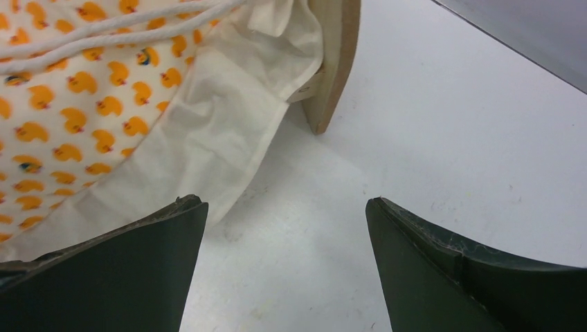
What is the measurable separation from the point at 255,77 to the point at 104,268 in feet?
0.576

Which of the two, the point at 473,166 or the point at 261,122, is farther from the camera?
the point at 473,166

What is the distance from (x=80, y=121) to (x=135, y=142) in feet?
0.117

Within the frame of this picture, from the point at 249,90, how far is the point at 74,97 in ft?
0.373

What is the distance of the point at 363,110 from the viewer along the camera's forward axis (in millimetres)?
363

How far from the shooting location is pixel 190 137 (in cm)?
22.7

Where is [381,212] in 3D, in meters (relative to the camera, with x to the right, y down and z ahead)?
(0.039, 0.020, 0.129)

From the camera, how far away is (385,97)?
0.369 m

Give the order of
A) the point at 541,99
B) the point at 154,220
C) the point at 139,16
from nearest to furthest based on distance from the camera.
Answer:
the point at 154,220
the point at 139,16
the point at 541,99

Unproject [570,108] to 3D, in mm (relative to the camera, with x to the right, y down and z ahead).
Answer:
(354, -73, 376)

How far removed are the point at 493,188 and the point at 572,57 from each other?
0.222m

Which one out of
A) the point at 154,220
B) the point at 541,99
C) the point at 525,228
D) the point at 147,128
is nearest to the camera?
the point at 154,220

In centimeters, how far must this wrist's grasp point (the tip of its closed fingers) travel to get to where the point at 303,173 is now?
19.3

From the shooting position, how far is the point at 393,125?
360 mm

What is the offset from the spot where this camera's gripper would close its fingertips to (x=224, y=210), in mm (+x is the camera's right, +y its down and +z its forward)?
(-51, 18, 95)

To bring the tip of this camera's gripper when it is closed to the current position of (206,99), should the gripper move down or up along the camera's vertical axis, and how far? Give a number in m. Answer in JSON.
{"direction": "up", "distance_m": 0.067}

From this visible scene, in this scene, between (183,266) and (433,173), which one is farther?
(433,173)

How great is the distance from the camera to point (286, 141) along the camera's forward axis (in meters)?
0.350

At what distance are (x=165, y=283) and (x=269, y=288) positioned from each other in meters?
0.225

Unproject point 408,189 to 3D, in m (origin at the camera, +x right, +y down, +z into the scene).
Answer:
(0.134, 0.028, 0.341)

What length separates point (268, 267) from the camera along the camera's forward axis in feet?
1.034

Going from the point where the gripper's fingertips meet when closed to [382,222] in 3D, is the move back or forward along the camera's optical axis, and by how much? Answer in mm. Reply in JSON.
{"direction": "back", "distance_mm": 22}

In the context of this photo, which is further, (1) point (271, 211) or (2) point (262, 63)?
(1) point (271, 211)

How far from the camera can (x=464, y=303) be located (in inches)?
2.69

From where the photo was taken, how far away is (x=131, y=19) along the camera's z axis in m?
0.194

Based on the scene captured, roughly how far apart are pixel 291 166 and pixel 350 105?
0.105m

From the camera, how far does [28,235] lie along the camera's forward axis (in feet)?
0.816
